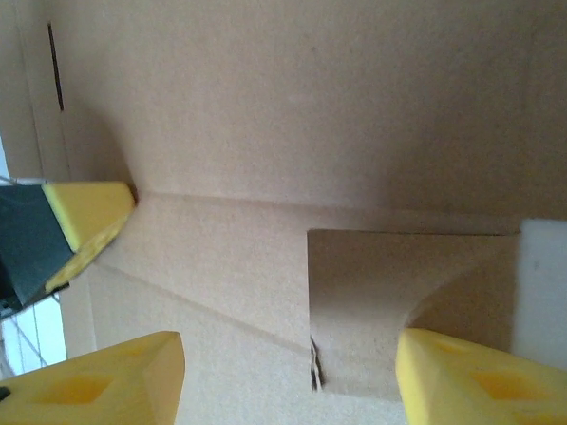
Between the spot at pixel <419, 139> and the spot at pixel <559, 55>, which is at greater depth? the spot at pixel <419, 139>
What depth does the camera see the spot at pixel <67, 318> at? 12.9 inches
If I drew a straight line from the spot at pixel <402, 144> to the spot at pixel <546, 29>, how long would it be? 1.5 inches
